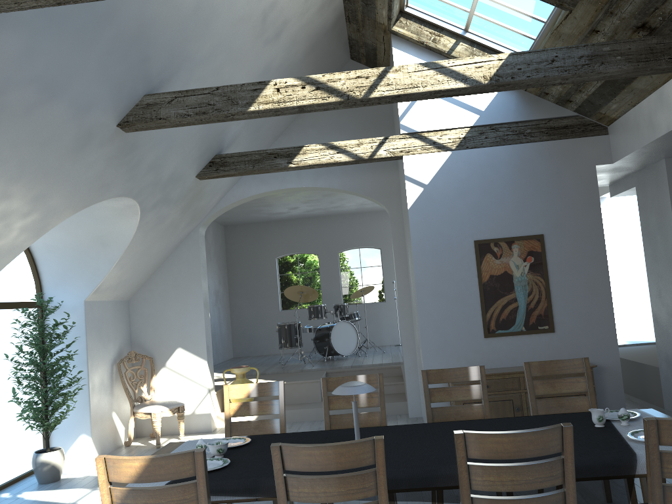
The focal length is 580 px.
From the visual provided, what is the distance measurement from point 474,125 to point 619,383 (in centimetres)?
312

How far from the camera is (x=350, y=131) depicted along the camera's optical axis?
7.78 metres

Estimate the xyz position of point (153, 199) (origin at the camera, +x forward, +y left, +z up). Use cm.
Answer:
(616, 194, 55)

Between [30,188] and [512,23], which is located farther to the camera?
[512,23]

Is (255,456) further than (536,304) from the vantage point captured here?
No

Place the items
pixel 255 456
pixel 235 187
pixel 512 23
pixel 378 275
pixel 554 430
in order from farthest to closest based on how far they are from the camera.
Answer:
pixel 378 275, pixel 235 187, pixel 512 23, pixel 255 456, pixel 554 430

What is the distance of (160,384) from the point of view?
304 inches

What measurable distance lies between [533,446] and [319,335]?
8.40m

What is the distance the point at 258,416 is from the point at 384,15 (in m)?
5.25

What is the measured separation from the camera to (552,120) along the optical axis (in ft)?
20.8

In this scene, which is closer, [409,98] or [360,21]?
[409,98]

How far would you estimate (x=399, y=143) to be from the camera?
6.44 metres

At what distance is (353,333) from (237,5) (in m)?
6.87

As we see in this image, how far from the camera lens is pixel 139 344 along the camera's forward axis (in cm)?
778

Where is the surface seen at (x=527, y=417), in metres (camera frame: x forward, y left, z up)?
(3.64, -1.20, -1.03)

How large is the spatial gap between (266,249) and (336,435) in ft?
31.5

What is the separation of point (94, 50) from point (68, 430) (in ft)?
15.0

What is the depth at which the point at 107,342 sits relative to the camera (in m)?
7.14

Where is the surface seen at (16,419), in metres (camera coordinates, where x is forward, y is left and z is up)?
(6.08, 3.34, -1.75)

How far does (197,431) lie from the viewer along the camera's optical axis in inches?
301

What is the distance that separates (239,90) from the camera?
4.57 meters

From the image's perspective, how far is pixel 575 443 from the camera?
9.72ft

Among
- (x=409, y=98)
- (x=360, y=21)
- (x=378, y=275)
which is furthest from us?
(x=378, y=275)
